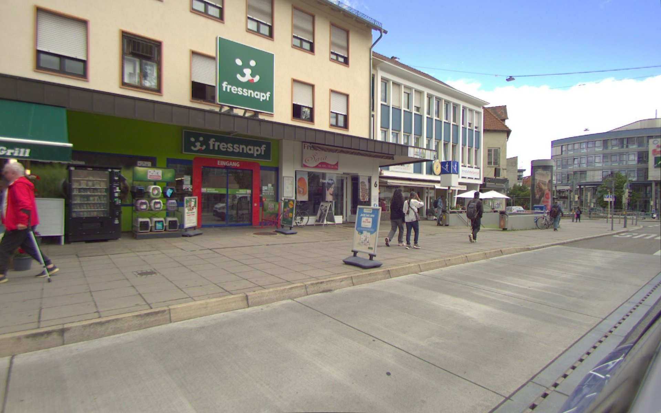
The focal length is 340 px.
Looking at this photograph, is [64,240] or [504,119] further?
[504,119]

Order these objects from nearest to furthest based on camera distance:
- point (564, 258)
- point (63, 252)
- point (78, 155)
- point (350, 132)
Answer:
point (63, 252), point (564, 258), point (78, 155), point (350, 132)

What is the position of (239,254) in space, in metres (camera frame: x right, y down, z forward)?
(-1.93, 1.12, 7.59)

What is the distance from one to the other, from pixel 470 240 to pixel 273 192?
24.9 feet

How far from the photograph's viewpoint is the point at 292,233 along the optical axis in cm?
1163

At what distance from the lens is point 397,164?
2305 cm

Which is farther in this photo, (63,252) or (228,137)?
(228,137)

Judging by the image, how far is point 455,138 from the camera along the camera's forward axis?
27762 millimetres

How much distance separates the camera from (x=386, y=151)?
15.1 metres

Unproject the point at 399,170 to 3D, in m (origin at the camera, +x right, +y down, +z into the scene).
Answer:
(4.96, -2.11, 23.09)

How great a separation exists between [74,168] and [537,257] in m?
12.3

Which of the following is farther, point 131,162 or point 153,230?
point 131,162

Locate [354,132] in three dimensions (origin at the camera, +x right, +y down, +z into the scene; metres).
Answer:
(1.39, -3.30, 16.81)

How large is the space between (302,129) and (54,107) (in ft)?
22.8

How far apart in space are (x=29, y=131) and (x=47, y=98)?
6.32 ft

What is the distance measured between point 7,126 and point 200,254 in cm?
415

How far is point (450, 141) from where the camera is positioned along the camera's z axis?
27343mm

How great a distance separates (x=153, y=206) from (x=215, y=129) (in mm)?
3658

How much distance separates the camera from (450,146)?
89.8 feet

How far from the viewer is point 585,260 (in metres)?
9.18

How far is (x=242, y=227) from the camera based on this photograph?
1276 cm

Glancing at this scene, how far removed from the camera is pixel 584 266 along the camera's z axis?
8.29 m

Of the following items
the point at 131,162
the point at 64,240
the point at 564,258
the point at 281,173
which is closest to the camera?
the point at 64,240
